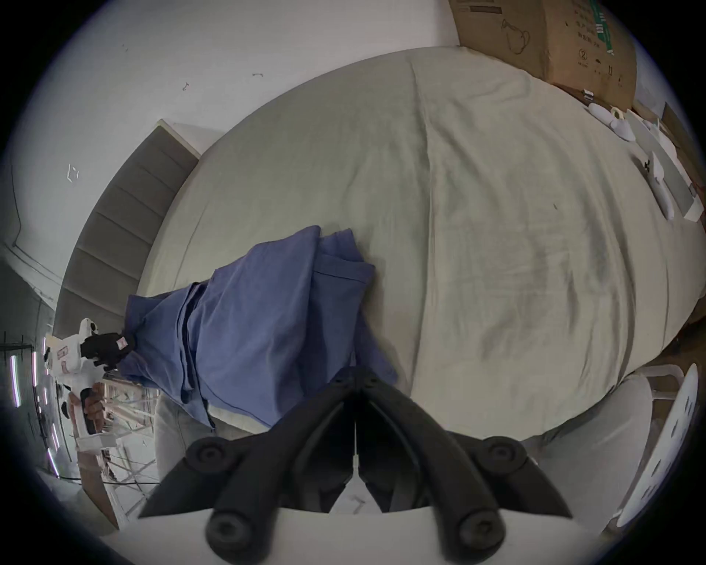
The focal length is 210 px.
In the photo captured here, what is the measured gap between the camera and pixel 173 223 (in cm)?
51.4

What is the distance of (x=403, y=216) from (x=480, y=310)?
0.352 feet

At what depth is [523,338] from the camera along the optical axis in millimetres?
116

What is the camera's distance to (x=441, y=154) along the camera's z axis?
7.76 inches

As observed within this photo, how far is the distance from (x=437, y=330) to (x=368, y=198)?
149 mm

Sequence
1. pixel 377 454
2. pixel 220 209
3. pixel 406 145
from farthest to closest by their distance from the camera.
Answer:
pixel 220 209 > pixel 406 145 > pixel 377 454

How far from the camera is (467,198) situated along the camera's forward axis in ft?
0.553

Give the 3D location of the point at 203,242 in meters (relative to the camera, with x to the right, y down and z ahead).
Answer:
(-0.289, -0.079, 0.334)

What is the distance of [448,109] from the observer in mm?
225

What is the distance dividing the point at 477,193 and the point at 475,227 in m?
0.041

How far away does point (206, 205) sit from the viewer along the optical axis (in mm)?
407

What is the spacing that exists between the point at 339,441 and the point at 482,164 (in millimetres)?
262

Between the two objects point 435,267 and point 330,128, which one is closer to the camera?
point 435,267

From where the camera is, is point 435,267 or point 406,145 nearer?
point 435,267

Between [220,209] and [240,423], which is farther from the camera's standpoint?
[220,209]

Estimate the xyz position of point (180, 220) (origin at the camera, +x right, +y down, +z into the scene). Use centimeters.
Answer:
(-52.8, -19.1, 47.8)

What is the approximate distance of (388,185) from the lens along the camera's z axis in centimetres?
20.8

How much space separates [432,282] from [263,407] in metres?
0.173

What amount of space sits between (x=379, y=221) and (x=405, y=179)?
6.1cm

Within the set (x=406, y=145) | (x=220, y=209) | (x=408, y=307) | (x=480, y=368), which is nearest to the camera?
(x=480, y=368)

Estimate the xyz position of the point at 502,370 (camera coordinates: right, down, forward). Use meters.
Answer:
(0.106, 0.062, 0.115)

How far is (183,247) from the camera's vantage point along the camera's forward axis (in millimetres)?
379

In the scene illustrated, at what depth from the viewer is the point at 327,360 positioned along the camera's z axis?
0.151 meters
